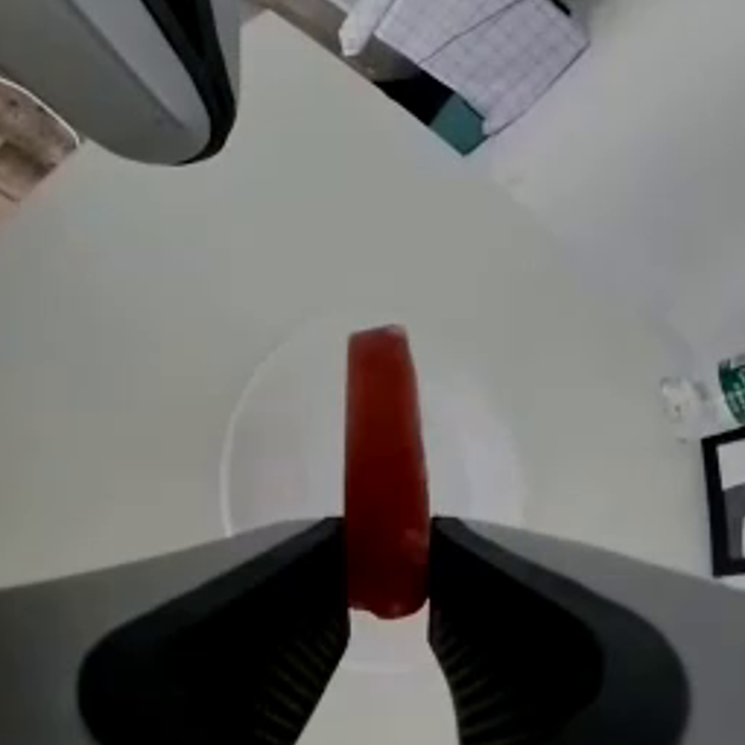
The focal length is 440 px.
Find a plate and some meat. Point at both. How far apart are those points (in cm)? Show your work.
Plate: pixel (267, 428), depth ≈ 17.4 cm
Meat: pixel (384, 445), depth ≈ 10.7 cm
Gap across the image ≈ 5.2 cm
Depth gap = 17.4 - 10.7 = 6.7 cm
Straight-line distance = √(gap across the image² + depth gap²) = √(5.2² + 6.7²) = 8.5 cm
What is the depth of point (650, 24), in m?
1.005
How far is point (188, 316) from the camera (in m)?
0.177
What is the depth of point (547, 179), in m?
1.072
